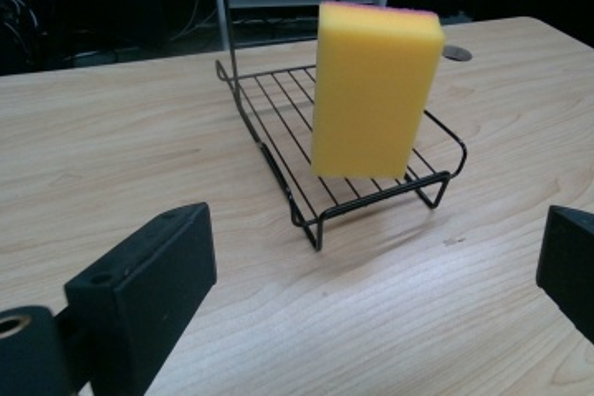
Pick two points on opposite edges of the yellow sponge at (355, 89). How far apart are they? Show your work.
True size ≈ 6.7 cm
Edges: (316, 87), (427, 95)
Apparent size = √((427 − 316)² + (95 − 87)²) = 111 px
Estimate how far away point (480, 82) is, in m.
0.461
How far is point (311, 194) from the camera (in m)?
0.298
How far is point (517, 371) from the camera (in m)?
0.217
